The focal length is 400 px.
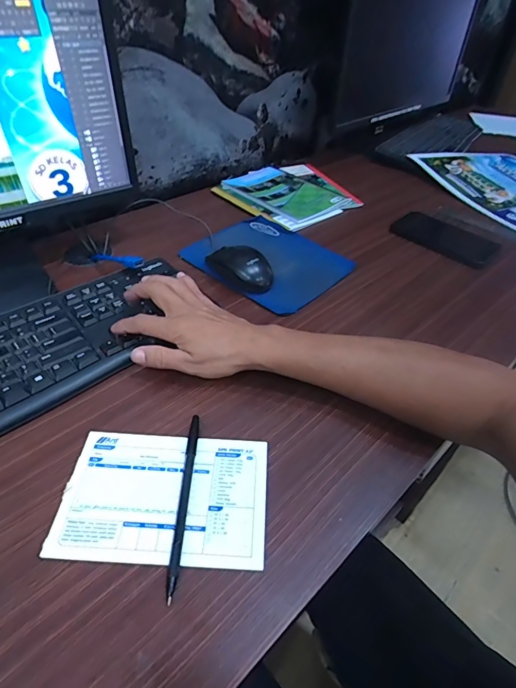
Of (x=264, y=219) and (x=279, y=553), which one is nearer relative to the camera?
(x=279, y=553)

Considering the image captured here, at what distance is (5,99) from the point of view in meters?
0.418

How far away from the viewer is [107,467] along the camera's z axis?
34.2cm

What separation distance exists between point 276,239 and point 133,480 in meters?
0.431

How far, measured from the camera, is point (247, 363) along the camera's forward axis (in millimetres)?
391

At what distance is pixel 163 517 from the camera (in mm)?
314

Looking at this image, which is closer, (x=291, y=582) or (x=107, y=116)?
(x=291, y=582)

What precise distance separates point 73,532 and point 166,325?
195 millimetres

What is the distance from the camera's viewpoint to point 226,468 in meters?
0.347

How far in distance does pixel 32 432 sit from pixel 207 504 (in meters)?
0.177

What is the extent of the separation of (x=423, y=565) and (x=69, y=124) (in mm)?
1198

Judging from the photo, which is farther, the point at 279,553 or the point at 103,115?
the point at 103,115

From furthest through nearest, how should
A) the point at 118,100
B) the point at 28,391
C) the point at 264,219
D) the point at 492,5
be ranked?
the point at 492,5, the point at 264,219, the point at 118,100, the point at 28,391

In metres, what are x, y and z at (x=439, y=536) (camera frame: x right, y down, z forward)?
(0.493, 0.523, 1.080)

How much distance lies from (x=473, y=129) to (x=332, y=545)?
141.1 centimetres

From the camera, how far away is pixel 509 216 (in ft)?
2.545

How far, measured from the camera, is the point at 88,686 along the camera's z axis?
241mm

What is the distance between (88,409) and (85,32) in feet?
1.329

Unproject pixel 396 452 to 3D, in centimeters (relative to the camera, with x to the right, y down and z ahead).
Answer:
(13.0, 10.2, 37.3)

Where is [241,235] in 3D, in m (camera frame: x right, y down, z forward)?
(-0.027, -0.177, 0.649)

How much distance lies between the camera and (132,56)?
0.594 metres

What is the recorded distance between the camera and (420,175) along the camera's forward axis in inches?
33.51

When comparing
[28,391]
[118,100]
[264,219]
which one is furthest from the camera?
[264,219]
